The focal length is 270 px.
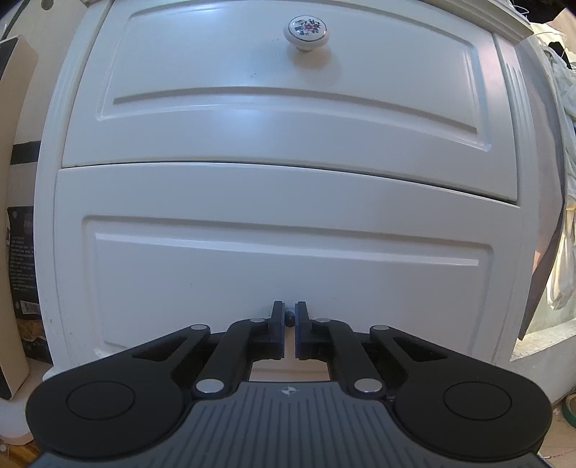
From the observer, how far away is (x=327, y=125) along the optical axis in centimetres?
16.6

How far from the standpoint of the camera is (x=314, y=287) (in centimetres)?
17.3

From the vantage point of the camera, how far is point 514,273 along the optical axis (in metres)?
0.179

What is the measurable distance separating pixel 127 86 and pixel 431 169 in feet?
0.793

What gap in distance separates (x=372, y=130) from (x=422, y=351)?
0.486 ft

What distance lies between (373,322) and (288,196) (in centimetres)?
10.5

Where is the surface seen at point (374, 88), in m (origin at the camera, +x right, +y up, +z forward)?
(0.063, 0.112, 0.164)

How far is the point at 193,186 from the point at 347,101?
0.119m

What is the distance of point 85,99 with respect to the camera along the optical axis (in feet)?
0.512

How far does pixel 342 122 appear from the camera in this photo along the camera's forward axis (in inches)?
6.54

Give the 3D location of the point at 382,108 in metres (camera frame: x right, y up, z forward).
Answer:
(0.067, 0.096, 0.166)

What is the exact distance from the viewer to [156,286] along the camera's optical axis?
17.0 cm

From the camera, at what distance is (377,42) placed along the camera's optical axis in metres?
0.160

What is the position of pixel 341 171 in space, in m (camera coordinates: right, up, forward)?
(0.035, 0.048, 0.173)

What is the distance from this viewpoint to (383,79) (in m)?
0.163

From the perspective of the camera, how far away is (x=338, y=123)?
0.166 m

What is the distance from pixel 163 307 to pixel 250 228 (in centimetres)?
8.4

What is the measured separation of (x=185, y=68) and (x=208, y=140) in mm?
66
